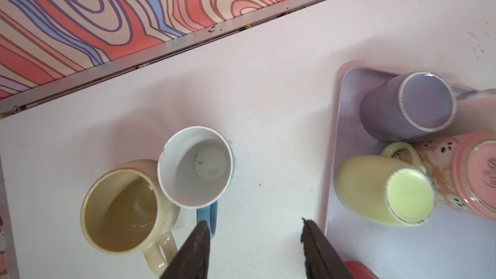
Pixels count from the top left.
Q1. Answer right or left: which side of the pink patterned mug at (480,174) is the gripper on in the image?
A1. left

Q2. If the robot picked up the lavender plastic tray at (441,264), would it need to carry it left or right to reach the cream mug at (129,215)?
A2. left

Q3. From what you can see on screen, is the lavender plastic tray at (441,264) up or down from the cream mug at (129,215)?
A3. down

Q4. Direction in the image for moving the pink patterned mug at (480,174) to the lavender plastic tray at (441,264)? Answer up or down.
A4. down

